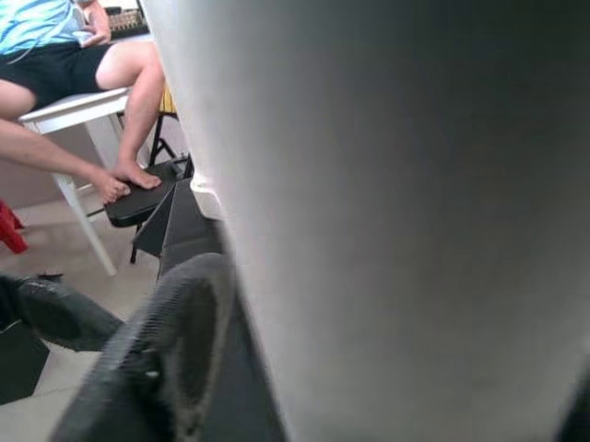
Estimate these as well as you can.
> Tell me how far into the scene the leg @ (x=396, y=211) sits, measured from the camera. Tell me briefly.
6.1 cm from the camera.
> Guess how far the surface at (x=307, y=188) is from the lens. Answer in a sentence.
That's 6.4 cm.
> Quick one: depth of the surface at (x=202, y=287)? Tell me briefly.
About 7.3 cm.
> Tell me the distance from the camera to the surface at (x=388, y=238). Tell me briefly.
Close to 6.2 cm.
